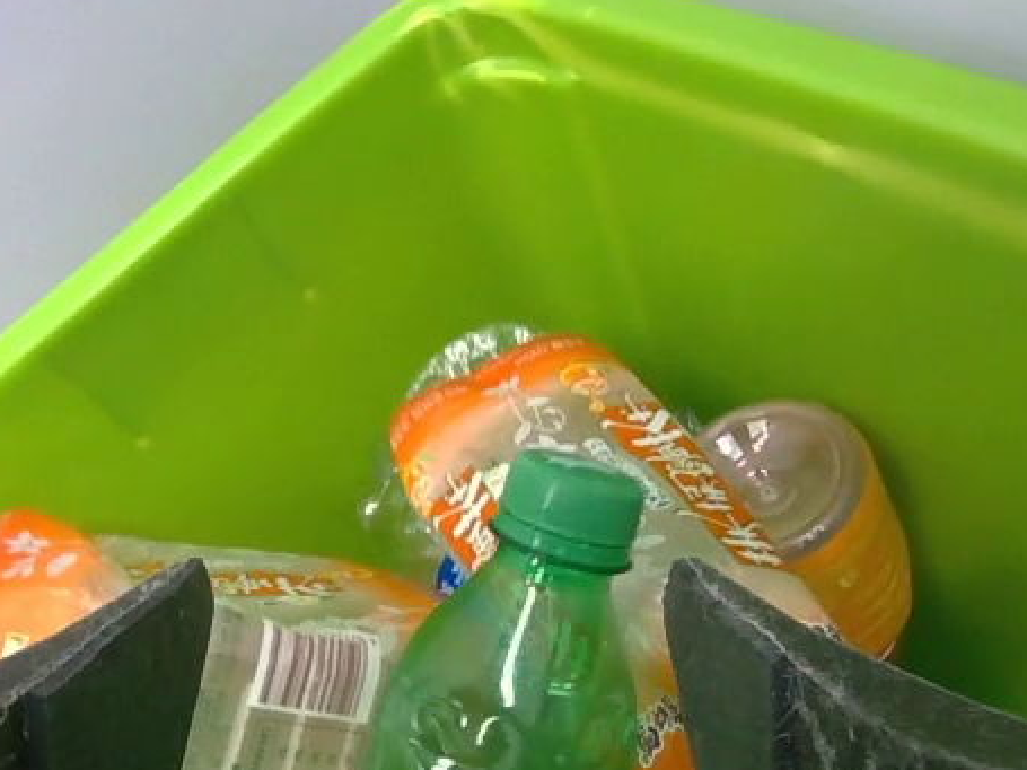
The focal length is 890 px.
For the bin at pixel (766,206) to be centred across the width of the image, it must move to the left.
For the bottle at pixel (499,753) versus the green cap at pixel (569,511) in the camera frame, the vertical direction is down.
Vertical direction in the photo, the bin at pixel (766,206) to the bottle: down.
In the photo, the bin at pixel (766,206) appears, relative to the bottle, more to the right.
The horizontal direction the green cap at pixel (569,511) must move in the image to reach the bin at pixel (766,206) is right.
